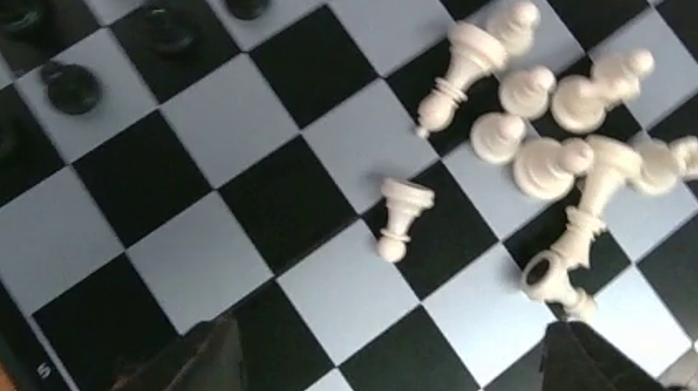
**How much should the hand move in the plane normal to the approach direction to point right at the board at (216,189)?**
left by 5.4 centimetres and down by 2.9 centimetres

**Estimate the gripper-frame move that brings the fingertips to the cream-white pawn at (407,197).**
right by 0.4 centimetres, down by 2.7 centimetres and forward by 9.2 centimetres

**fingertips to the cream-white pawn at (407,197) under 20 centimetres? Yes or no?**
yes

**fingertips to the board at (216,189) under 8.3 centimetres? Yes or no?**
no

